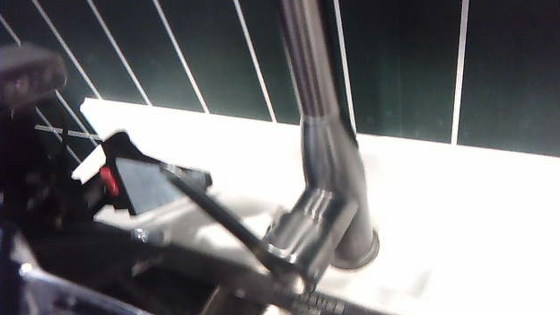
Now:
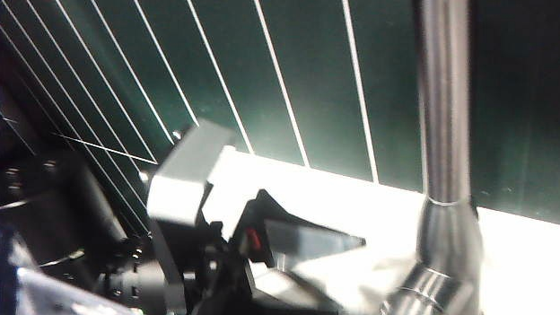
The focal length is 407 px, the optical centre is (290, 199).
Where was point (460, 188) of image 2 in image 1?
[329, 102]
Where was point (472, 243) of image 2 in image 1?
[350, 159]
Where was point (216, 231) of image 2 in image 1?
moved
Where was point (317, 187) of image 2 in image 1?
[220, 134]
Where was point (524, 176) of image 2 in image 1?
[401, 98]
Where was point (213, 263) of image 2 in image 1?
moved
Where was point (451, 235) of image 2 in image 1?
[329, 152]
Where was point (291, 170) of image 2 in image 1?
[192, 119]
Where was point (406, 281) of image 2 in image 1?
[296, 205]
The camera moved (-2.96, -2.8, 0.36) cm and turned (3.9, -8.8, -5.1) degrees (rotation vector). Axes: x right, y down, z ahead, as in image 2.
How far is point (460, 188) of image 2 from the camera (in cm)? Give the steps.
Match in image 1: (329, 102)
Lens distortion: small
With the camera's turn undone = (329, 102) rotated by (-3.9, 8.8, 5.1) degrees = (400, 135)
Parallax in x = 400 - 460 = -60 px
Pixels from centre = 400 - 290 = 110 px
Depth = (focal length * move right - pixels from centre * move ahead) / parallax = (407 * (-2.96) - 110 * 0.36) / (-60) = (-1204.72 - 39.6) / (-60) = -1244.32 / (-60) = 20.7 cm
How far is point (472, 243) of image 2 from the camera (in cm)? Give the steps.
Match in image 1: (350, 159)
Lens distortion: small
With the camera's turn undone = (350, 159) rotated by (-3.9, 8.8, 5.1) degrees = (418, 194)
Parallax in x = 418 - 472 = -54 px
Pixels from centre = 418 - 290 = 128 px
Depth = (focal length * move right - pixels from centre * move ahead) / parallax = (407 * (-2.96) - 128 * 0.36) / (-54) = (-1204.72 - 46.08) / (-54) = -1250.8 / (-54) = 23.2 cm
